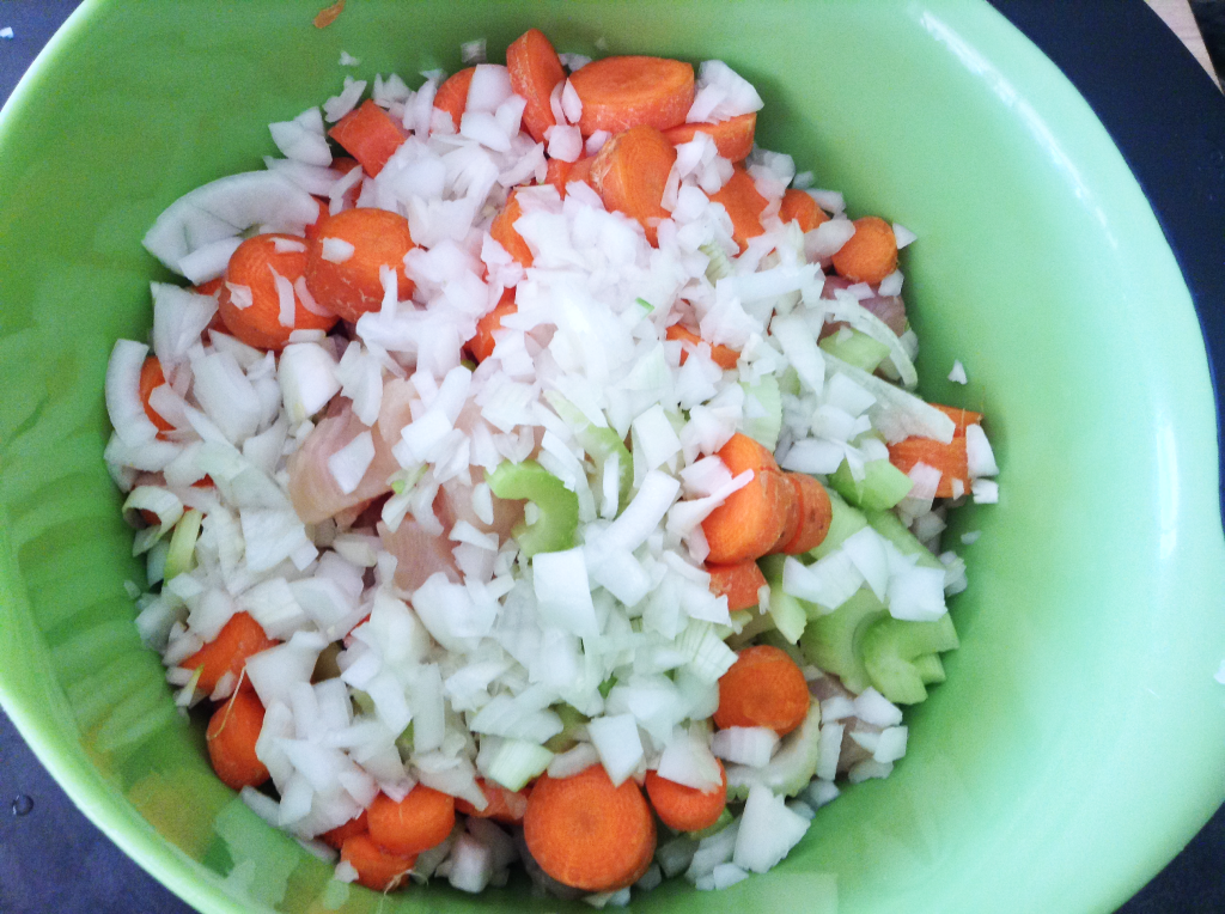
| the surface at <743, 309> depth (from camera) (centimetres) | 29 |
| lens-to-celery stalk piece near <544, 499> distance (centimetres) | 26 |
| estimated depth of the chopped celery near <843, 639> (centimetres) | 28 |
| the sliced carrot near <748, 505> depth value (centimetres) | 26 |
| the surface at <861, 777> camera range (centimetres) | 29 |
